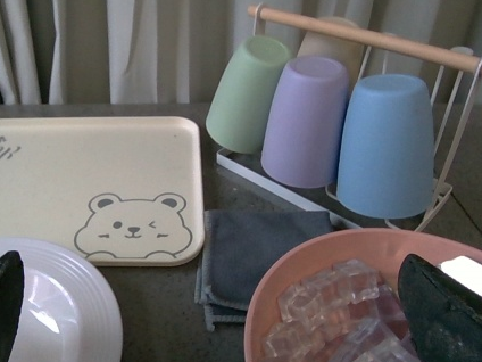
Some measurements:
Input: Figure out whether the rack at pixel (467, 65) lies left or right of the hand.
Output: right
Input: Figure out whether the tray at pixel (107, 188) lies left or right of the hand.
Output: left
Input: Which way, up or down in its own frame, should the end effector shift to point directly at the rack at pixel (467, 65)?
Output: down
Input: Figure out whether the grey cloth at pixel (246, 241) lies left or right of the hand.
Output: right
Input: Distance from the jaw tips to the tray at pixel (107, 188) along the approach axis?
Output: around 357 millimeters
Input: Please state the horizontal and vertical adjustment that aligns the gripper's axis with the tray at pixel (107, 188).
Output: 85 millimeters left, then 212 millimeters down
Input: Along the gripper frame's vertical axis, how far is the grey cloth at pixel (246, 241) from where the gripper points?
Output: 203 millimeters down
